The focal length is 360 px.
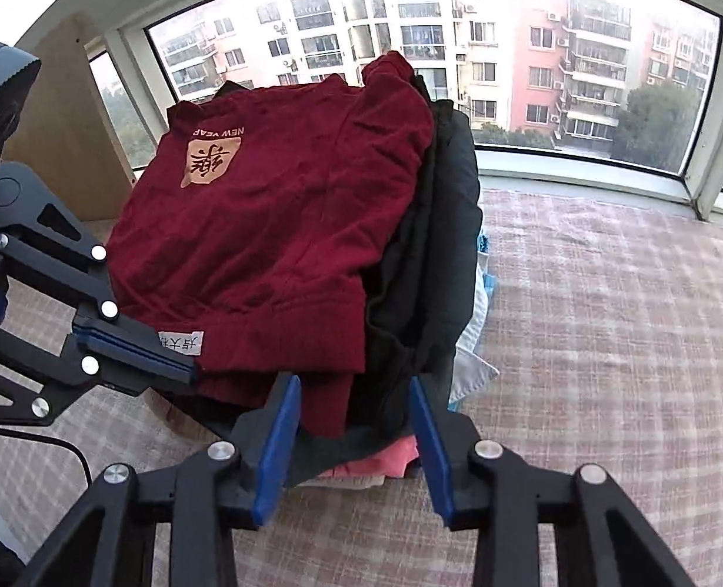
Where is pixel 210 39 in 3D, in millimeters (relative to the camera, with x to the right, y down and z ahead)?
(-221, -375, 405)

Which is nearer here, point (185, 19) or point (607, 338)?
point (607, 338)

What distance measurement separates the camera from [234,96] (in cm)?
25.9

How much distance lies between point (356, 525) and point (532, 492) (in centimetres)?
23.7

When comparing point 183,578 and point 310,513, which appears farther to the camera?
point 310,513

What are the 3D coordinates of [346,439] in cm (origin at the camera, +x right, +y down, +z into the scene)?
(-0.7, 6.8, 15.9)

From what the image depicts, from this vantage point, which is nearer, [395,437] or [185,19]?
[395,437]

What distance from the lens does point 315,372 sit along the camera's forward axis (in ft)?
0.463

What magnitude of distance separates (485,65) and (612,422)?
1.393 ft

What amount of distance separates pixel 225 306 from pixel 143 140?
0.576 meters

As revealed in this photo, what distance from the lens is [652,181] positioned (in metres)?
0.392

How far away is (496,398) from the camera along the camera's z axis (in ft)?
0.957

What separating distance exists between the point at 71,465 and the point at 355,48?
64.3 cm

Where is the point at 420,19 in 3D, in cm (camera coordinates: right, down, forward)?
(7.3, -33.1, 34.3)

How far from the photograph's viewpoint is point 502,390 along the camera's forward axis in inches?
11.60

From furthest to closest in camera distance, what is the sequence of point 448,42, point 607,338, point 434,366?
1. point 448,42
2. point 607,338
3. point 434,366

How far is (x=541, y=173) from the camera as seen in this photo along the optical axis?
433 millimetres

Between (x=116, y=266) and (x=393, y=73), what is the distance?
0.723 feet

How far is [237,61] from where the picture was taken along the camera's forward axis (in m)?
0.436

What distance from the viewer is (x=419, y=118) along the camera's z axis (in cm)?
19.6

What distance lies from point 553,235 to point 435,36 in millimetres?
283

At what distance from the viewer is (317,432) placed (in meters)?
0.141

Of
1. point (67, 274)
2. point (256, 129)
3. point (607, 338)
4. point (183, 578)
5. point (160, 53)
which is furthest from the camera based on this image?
point (160, 53)
